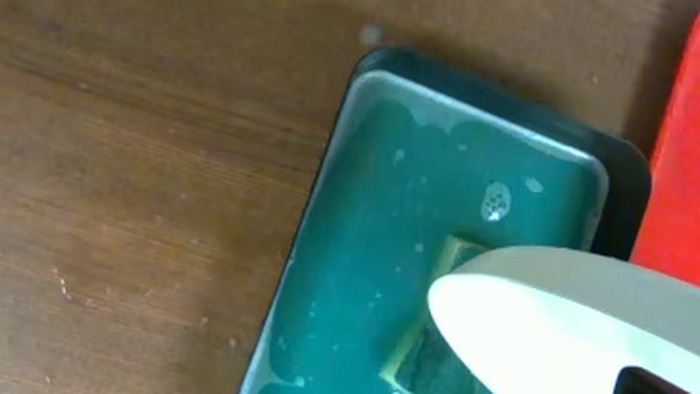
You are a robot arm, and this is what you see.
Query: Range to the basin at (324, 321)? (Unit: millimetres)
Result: It's 362 mm away.
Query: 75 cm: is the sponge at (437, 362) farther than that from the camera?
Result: no
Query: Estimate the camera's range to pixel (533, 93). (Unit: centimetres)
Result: Somewhere near 40.4 cm.
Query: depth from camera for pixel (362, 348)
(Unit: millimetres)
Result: Roughly 366 mm from the viewpoint.
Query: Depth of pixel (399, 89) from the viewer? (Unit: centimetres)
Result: Maybe 37.3 cm.
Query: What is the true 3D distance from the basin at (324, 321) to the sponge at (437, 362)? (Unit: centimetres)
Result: I get 7.1 cm.
